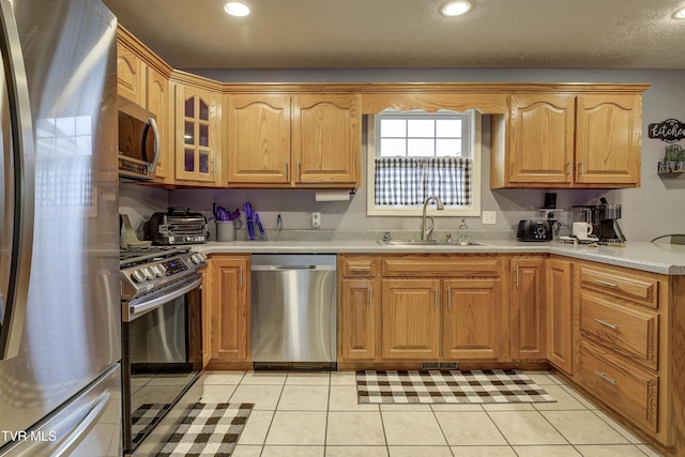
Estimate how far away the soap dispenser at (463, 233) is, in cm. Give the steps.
Endpoints: (462, 219), (463, 245)
Physical size ≈ 23.1 cm
Size in pixels = √((463 - 462)² + (245 - 219)²) = 26 px
Focal length ≈ 370 px
Distance from the camera = focal length · physical size / size in pixels = 370 · 23.1 / 26 = 328.7 cm
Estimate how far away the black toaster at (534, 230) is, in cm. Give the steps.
Endpoints: (516, 230), (553, 230)
Physical size ≈ 29.9 cm
Size in pixels = 553 - 516 = 37 px
Distance from the camera = focal length · physical size / size in pixels = 370 · 29.9 / 37 = 299.0 cm
